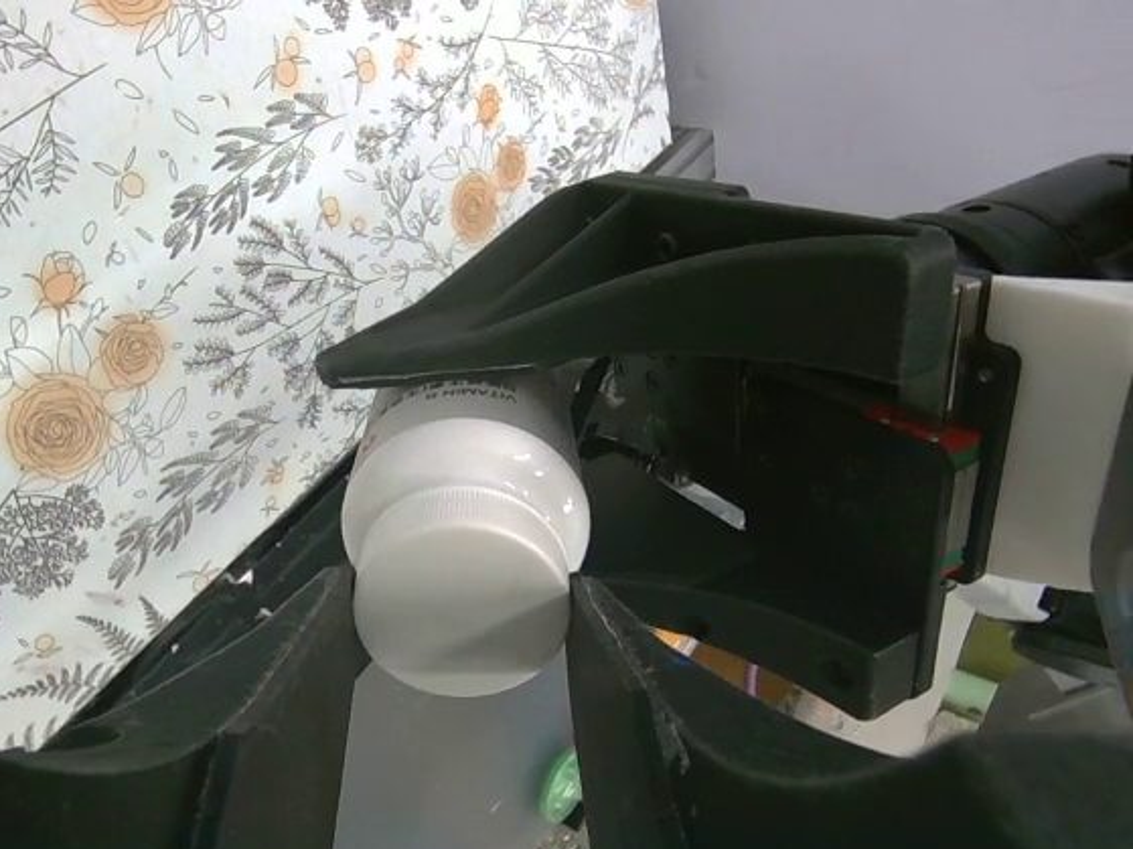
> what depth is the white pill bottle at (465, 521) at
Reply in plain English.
The distance between the lens and the white pill bottle at (465, 521) is 134 mm.
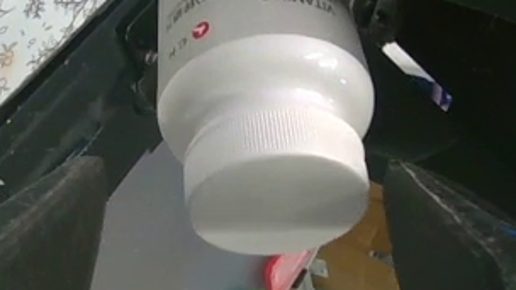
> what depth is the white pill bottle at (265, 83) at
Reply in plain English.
The distance between the lens and the white pill bottle at (265, 83) is 136 mm.
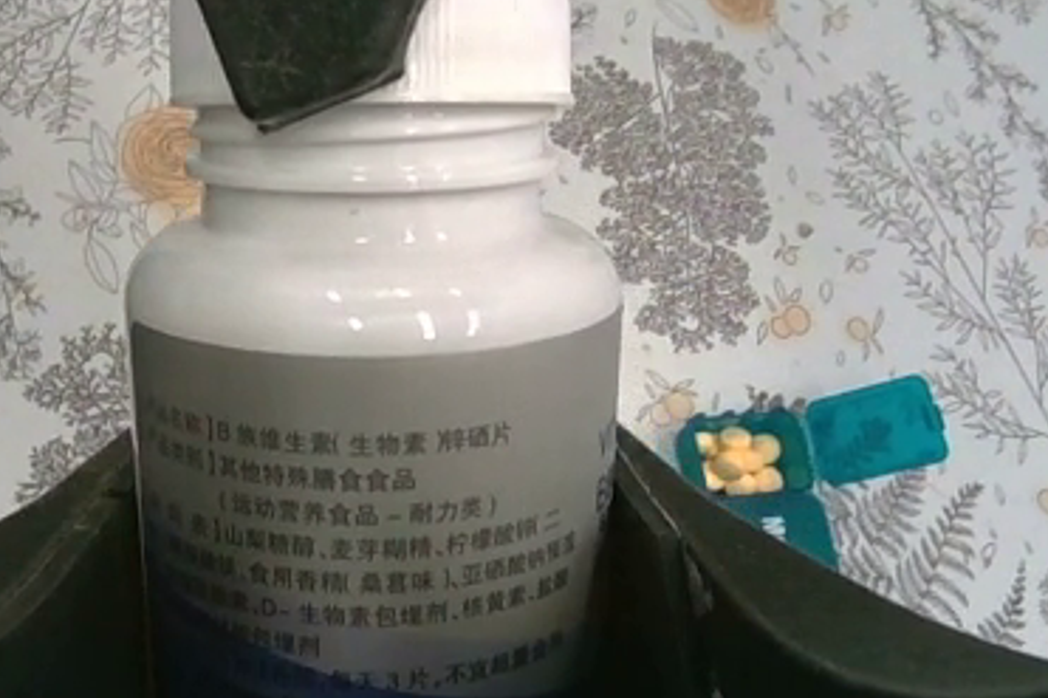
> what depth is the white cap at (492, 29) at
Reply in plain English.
The distance between the lens and the white cap at (492, 29) is 96 mm.
